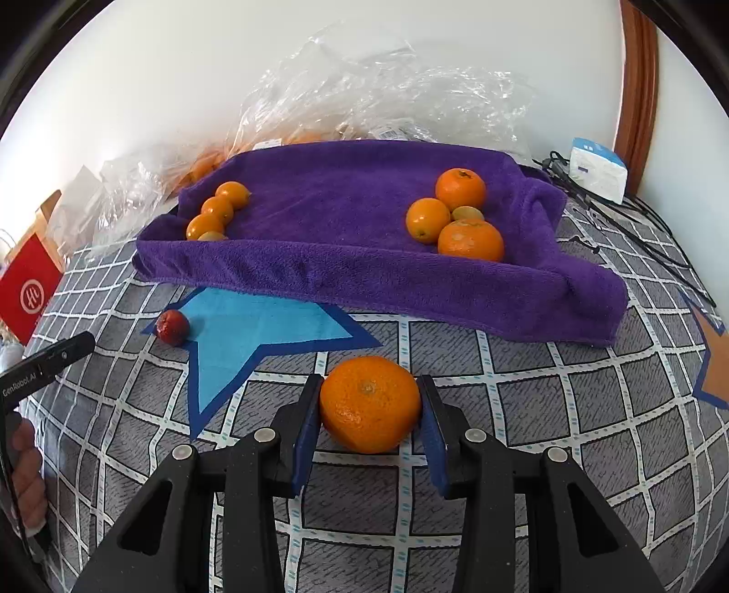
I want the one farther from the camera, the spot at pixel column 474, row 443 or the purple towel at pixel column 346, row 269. the purple towel at pixel column 346, row 269
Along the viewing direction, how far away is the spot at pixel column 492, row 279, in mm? 126 millimeters
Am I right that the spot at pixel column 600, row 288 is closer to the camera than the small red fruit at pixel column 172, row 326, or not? yes
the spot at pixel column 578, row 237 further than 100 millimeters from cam yes
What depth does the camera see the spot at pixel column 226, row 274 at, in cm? 16.8 centimeters
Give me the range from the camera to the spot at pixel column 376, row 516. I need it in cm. 8.8 centimeters
